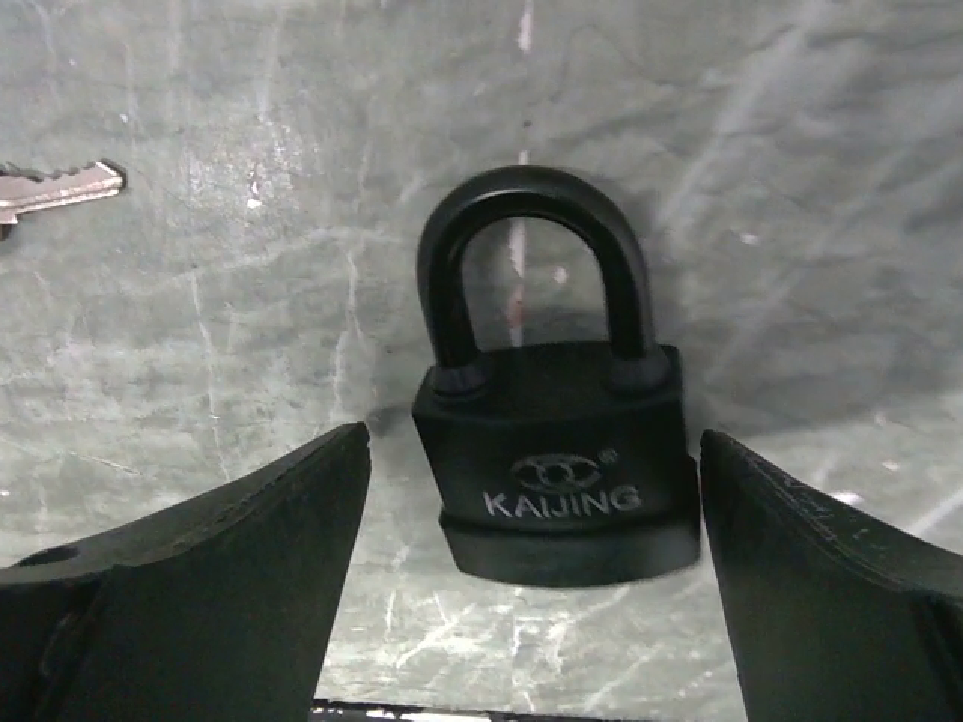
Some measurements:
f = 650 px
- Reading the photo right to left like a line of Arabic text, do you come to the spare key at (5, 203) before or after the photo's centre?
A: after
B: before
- A: after
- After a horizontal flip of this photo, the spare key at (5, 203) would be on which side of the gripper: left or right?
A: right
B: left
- A: right
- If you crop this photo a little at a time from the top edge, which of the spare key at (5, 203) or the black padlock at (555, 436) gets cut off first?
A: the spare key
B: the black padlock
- A: the spare key
